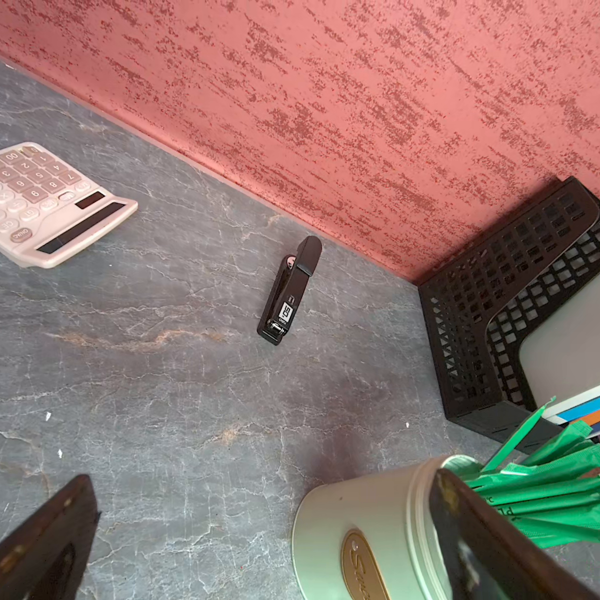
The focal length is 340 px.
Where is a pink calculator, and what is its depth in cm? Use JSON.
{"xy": [27, 203], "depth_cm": 31.8}
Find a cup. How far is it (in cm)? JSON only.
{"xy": [357, 536], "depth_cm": 24.4}
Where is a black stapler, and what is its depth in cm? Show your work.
Position in the image: (289, 291)
Edges: (266, 340), (311, 235)
Size in the image = sqrt((311 - 266)^2 + (340 - 235)^2) = 114 px
Physical size: about 14.9 cm
Distance from the camera = focal length * physical size / size in the image = 340 * 14.9 / 114 = 44.4 cm
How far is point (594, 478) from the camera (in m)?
0.21
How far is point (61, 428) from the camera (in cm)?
26.5
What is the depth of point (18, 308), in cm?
29.1
